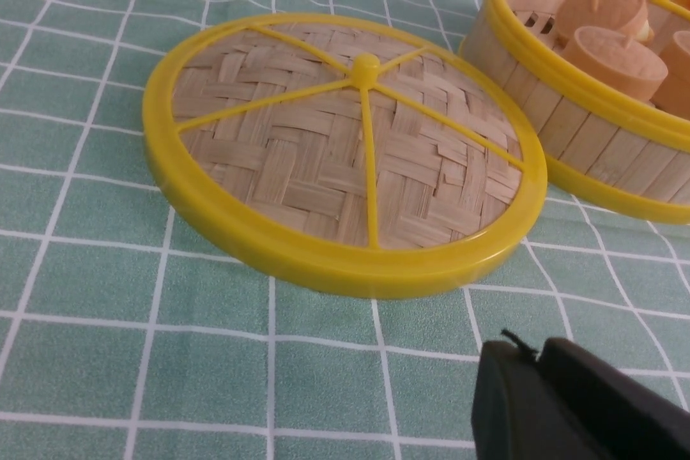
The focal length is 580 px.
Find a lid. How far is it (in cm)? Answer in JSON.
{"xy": [343, 154], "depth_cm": 26.9}
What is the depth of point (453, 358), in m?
0.246
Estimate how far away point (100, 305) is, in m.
0.219
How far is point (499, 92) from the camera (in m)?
0.354
